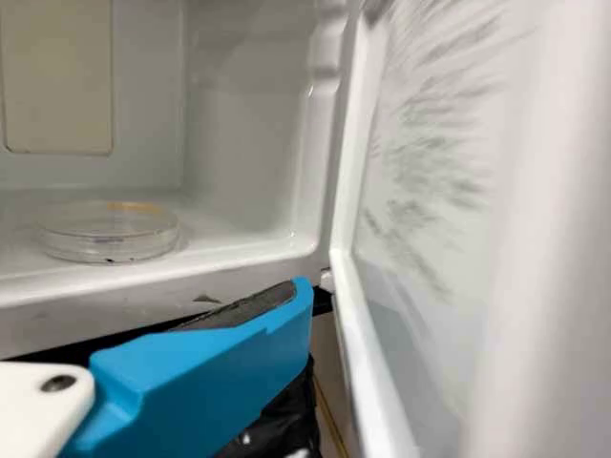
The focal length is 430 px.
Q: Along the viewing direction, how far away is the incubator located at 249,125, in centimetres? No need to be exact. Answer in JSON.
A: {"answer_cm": 44}
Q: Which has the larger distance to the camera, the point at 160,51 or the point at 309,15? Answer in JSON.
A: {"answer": "point at 160,51"}
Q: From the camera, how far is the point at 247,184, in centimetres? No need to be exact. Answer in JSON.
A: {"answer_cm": 44}
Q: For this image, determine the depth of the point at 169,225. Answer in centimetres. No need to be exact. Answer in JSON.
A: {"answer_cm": 39}
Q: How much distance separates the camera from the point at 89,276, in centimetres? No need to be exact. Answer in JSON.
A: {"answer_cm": 26}
